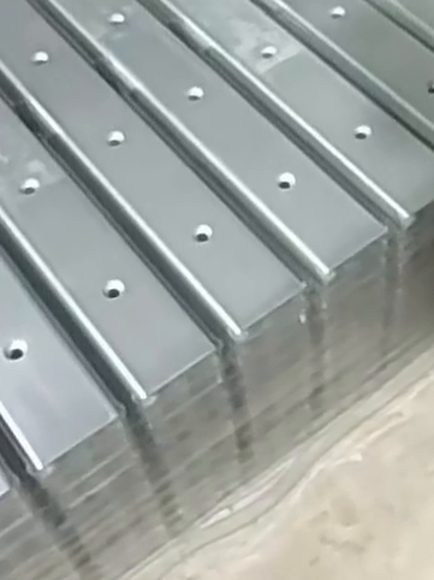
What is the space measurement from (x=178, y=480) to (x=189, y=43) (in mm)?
182

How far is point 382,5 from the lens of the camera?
0.380 meters

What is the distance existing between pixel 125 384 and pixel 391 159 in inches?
5.28

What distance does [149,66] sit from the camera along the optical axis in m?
0.369

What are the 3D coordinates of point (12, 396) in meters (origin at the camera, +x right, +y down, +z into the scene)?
(-0.067, 0.035, 0.293)

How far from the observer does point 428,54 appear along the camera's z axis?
1.190ft

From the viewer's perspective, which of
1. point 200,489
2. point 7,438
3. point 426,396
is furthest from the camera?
point 426,396

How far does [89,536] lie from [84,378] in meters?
0.074

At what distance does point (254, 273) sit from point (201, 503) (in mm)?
119

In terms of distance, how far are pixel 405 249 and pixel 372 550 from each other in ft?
0.426

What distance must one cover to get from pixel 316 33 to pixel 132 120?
8.9 centimetres

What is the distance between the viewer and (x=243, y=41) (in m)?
0.372

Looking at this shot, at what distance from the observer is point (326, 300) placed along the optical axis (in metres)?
0.327

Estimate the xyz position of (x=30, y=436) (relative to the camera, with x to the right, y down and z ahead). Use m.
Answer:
(-0.059, 0.046, 0.283)

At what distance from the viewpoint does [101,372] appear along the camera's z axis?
295mm

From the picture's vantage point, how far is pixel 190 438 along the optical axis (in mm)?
332

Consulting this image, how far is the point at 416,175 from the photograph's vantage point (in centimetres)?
33.1

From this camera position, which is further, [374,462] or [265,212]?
[374,462]

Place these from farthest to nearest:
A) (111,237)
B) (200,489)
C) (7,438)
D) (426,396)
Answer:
(426,396), (200,489), (111,237), (7,438)

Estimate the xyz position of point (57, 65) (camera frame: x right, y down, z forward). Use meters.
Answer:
(-0.067, -0.095, 0.373)

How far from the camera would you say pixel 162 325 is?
304 millimetres

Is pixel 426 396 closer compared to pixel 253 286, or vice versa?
pixel 253 286

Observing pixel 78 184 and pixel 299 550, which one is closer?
pixel 78 184
